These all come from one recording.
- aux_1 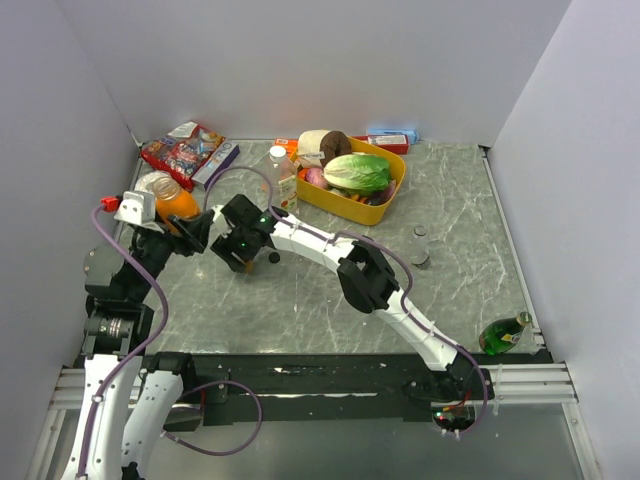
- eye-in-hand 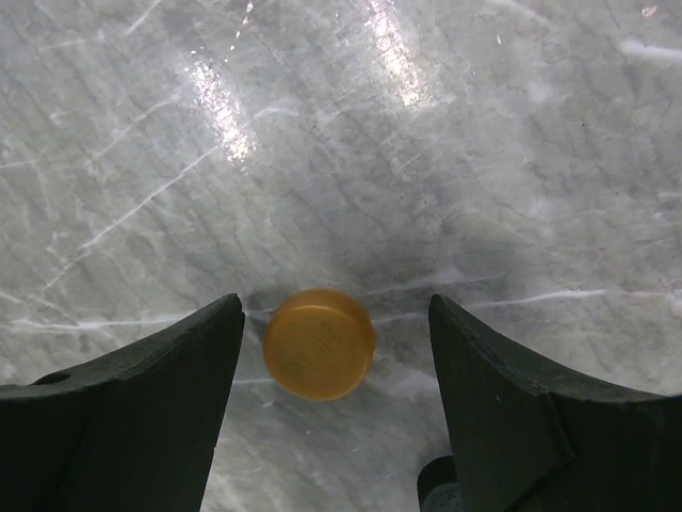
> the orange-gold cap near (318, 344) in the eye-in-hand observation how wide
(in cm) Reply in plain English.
About 4.0 cm across.
